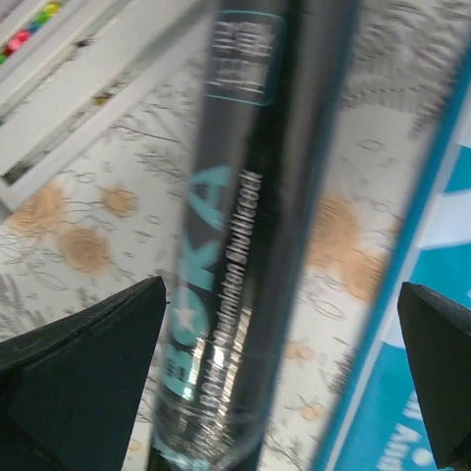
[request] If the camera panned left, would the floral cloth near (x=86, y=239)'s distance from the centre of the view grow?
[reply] no
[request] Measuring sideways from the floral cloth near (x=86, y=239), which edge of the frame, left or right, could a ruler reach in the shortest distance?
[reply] left
